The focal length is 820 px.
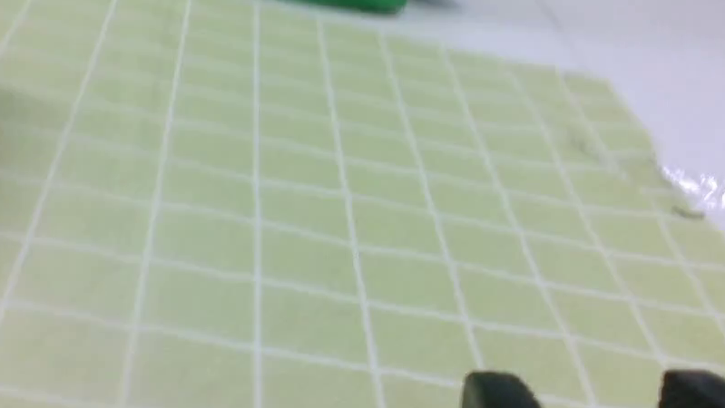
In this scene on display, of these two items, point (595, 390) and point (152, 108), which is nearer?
point (595, 390)

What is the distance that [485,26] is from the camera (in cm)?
70.8

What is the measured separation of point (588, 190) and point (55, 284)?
329 millimetres

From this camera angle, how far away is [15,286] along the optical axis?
0.310m

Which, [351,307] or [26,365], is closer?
[26,365]

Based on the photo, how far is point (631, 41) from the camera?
2.587 feet

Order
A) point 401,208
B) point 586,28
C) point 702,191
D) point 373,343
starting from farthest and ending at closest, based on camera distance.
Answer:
point 586,28 > point 702,191 > point 401,208 > point 373,343

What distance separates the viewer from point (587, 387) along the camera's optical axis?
366 mm

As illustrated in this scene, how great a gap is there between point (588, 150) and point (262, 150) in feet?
0.785

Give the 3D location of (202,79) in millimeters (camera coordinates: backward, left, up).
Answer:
(-490, 96, 75)

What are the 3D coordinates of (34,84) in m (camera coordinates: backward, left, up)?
(-0.429, 0.175, 0.064)

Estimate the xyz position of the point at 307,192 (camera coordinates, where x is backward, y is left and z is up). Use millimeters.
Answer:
(-425, 29, 6)

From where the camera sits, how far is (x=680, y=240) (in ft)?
1.642

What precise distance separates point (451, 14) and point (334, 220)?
35.4 centimetres

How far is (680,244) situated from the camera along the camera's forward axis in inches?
19.54

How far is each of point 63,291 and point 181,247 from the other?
0.060 metres

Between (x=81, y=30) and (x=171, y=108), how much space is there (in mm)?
95

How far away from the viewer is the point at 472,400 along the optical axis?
4.08 inches

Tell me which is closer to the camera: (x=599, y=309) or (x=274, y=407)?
(x=274, y=407)

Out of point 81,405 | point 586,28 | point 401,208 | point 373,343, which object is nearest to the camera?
point 81,405

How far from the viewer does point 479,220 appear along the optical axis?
45.2 cm

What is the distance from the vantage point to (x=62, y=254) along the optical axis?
1.092 feet

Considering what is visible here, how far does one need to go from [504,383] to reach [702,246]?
43.6 centimetres
